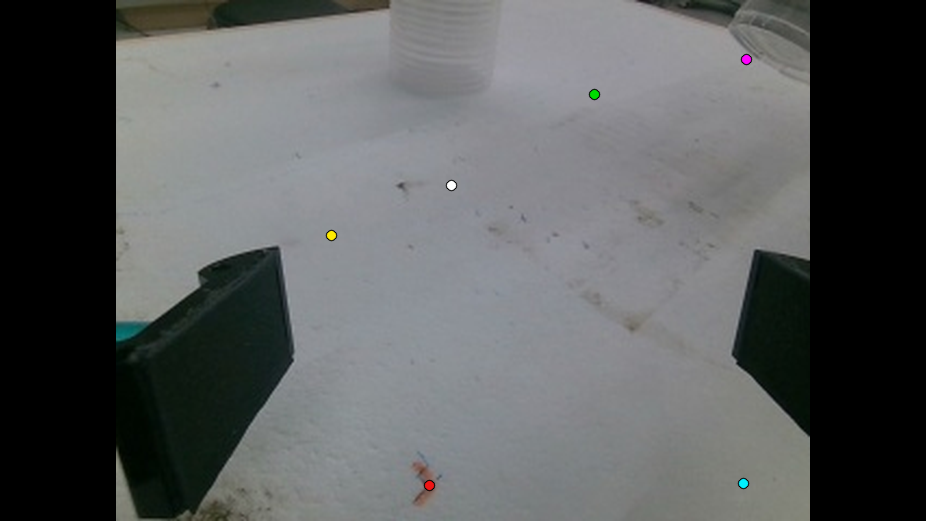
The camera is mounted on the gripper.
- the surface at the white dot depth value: 22.9 centimeters.
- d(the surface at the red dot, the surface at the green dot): 29.6 centimeters.
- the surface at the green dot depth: 33.6 centimeters.
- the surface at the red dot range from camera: 12.2 centimeters.
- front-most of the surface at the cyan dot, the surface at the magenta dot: The surface at the cyan dot.
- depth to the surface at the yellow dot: 19.3 centimeters.
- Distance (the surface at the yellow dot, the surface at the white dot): 6.5 centimeters.
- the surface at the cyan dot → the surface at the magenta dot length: 44.9 centimeters.
